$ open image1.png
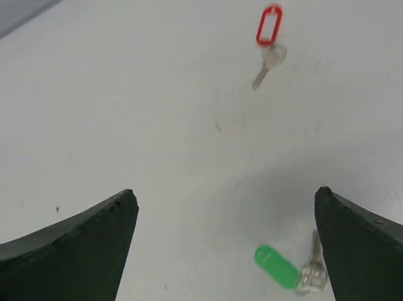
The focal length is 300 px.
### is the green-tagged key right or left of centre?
right

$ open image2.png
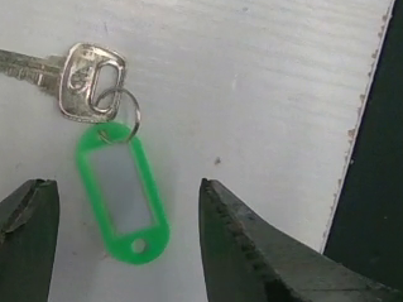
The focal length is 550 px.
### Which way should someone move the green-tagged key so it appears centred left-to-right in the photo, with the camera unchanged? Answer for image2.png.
right

